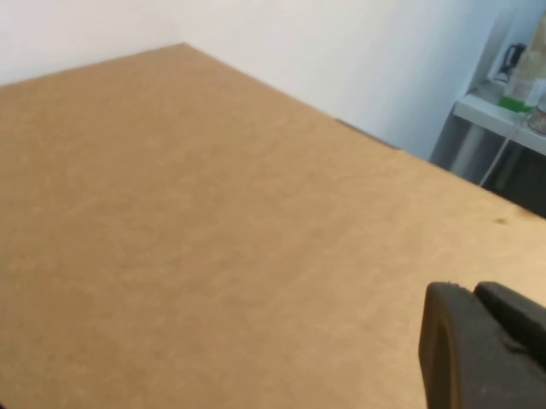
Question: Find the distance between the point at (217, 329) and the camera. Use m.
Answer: Approximately 0.199m.

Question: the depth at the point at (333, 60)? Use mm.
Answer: Approximately 613mm.

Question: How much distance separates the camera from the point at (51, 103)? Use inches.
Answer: Approximately 12.1in.

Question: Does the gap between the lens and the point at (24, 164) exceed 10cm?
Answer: Yes.

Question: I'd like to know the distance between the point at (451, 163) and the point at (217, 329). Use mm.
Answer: Approximately 1167mm.

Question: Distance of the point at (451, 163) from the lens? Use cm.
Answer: Approximately 126.4cm.

